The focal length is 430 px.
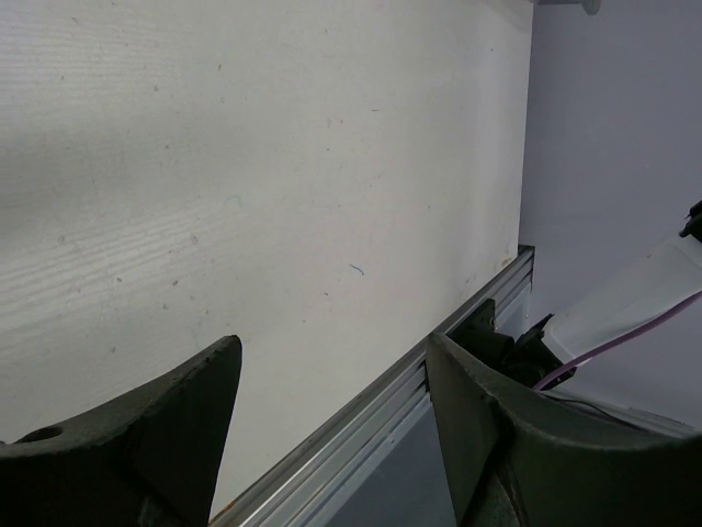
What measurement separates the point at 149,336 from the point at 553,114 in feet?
2.299

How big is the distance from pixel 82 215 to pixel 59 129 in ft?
0.137

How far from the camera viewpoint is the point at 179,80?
240 millimetres

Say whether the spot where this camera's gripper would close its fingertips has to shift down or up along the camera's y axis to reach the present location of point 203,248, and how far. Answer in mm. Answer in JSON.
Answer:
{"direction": "up", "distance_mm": 36}

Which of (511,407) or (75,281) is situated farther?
(75,281)

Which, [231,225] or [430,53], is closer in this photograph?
[231,225]

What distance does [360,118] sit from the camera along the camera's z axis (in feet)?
1.201

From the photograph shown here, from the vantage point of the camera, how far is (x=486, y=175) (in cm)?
59.5

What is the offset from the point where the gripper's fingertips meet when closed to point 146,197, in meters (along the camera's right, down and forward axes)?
(-0.110, -0.064, 0.089)

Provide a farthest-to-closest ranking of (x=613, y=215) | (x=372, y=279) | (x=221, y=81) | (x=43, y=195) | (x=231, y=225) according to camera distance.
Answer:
(x=613, y=215)
(x=372, y=279)
(x=231, y=225)
(x=221, y=81)
(x=43, y=195)

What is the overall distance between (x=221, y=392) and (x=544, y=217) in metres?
0.765

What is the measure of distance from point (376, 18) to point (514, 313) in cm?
59.3

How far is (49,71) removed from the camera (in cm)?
19.3

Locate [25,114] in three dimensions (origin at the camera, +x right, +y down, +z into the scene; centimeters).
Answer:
(-14.9, -6.8, 18.9)

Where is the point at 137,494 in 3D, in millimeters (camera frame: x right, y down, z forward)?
(-39, 41, 75)

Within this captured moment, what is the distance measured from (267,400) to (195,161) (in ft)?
0.626

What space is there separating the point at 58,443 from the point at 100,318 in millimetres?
191

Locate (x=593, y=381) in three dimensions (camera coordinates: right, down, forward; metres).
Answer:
(0.455, 0.221, 0.818)

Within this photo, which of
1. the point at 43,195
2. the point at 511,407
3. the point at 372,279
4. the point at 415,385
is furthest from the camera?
the point at 415,385

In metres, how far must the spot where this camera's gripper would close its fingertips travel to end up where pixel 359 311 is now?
0.269

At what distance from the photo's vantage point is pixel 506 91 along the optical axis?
23.54 inches

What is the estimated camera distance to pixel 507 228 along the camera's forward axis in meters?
0.699

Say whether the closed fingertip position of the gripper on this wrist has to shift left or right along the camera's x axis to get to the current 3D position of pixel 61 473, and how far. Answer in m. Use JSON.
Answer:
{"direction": "left", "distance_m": 0.031}

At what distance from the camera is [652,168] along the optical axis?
2.128ft

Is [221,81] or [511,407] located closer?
[511,407]

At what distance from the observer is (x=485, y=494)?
0.287 ft

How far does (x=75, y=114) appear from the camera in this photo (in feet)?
0.669
